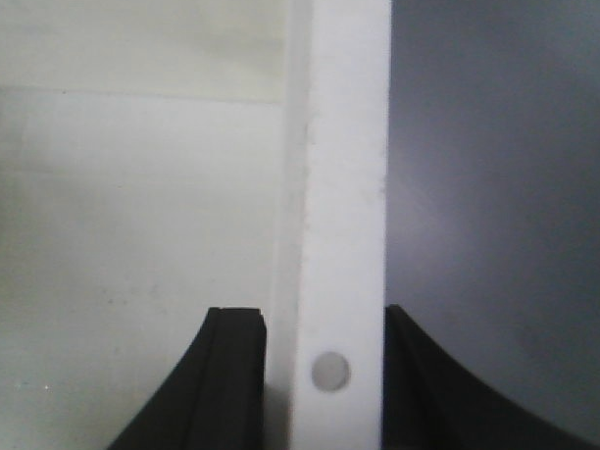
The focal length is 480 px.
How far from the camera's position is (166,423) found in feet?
0.252

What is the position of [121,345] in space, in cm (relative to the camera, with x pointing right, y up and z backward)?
(-10.5, -7.1, -29.0)

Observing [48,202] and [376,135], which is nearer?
[376,135]

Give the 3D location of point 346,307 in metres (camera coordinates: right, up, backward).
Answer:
(0.008, -0.013, -0.079)

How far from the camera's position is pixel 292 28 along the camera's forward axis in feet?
0.395

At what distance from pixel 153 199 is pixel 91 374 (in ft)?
0.356

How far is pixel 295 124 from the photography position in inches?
4.21

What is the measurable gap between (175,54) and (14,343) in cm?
19.4

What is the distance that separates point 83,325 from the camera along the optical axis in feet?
0.965

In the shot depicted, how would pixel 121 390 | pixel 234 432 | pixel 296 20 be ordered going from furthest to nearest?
pixel 121 390
pixel 296 20
pixel 234 432

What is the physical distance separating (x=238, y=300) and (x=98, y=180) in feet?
0.394

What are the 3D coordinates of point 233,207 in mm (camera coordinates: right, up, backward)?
(-42, 11, -307)

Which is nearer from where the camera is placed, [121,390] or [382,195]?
[382,195]

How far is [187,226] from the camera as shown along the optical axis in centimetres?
30.5

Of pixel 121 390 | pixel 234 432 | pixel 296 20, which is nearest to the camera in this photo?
pixel 234 432

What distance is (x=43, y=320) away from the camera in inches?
11.65

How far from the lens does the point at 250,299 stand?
29.2cm

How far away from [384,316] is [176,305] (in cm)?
20.8

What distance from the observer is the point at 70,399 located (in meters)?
0.282

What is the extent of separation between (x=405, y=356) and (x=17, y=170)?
12.11 inches

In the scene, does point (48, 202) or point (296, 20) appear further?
point (48, 202)

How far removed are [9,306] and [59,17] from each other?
6.80 inches

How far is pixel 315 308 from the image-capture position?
7.8 cm
